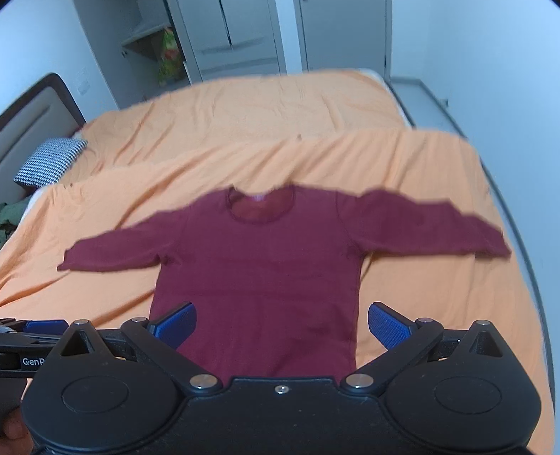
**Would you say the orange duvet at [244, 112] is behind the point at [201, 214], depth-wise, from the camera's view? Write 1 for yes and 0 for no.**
1

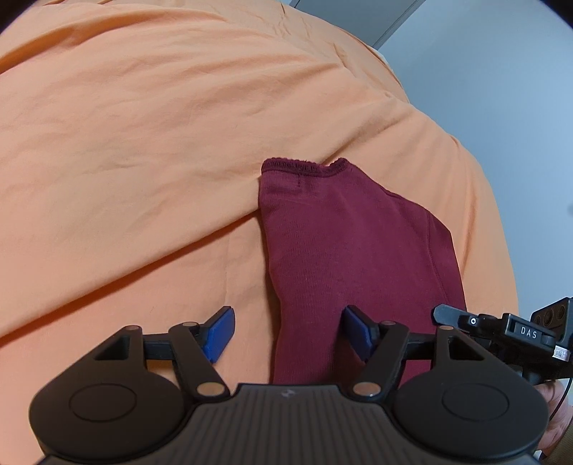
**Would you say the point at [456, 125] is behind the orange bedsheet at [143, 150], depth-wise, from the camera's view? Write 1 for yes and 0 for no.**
1

